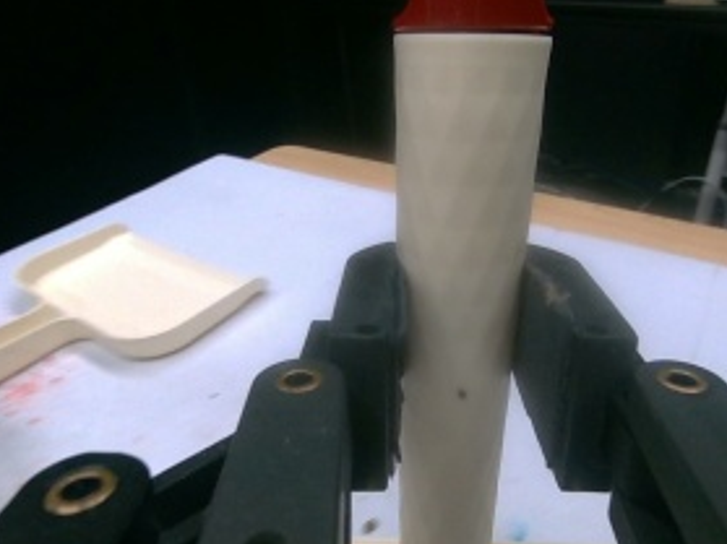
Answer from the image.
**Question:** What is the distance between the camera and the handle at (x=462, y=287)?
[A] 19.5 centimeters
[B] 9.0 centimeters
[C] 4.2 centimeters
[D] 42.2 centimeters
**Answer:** B

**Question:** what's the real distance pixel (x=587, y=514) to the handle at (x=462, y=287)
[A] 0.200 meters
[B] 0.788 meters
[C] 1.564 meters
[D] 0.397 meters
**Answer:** A

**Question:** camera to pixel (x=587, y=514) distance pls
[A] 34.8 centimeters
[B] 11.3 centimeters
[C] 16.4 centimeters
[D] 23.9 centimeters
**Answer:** D

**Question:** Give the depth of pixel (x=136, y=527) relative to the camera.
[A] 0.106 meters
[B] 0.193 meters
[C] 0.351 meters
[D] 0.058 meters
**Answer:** D

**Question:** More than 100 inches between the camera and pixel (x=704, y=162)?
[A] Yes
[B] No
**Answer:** B

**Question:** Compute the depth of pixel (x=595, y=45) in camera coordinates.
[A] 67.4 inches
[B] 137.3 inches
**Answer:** A

